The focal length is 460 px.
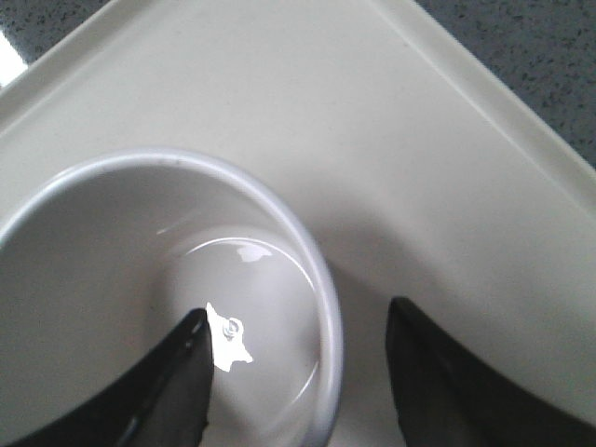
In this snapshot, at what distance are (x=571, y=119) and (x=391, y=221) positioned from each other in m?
0.085

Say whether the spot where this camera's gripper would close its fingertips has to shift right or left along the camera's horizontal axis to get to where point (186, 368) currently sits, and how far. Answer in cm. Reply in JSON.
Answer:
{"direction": "left", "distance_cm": 2.4}

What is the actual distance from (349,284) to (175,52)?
13.6 cm

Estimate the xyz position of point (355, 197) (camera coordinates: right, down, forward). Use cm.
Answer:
(2.6, -0.6, 19.5)

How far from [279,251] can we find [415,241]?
0.056 metres

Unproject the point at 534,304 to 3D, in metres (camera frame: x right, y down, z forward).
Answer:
(0.091, 0.035, 0.177)

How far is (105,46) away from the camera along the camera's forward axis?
0.733ft

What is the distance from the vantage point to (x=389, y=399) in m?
0.177

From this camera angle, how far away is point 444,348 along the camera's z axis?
0.088 meters

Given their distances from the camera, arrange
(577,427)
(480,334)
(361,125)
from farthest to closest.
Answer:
(361,125), (480,334), (577,427)

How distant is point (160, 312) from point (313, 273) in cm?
11.0

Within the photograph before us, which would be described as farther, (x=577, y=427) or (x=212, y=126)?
(x=212, y=126)

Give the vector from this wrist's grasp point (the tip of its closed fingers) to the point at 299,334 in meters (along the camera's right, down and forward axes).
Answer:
(-0.001, 0.018, 0.070)

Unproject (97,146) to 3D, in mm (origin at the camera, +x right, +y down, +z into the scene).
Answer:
(-92, -31, 215)

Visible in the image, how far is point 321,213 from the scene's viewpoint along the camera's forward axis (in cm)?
19.5

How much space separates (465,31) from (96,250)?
0.176 meters

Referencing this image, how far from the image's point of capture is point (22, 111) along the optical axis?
22.2 centimetres

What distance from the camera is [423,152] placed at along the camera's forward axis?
194 mm

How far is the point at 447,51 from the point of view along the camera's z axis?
0.194 metres

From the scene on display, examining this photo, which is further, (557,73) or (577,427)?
(557,73)

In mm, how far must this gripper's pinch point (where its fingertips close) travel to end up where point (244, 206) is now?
49

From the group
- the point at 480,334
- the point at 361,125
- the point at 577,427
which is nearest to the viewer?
the point at 577,427

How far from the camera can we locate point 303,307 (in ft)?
0.618

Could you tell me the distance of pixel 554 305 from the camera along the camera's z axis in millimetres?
176

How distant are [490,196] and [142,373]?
0.153 m

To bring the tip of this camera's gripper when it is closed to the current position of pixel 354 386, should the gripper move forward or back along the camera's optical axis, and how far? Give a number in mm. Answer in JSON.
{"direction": "forward", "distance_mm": 63}

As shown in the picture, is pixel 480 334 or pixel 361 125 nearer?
pixel 480 334
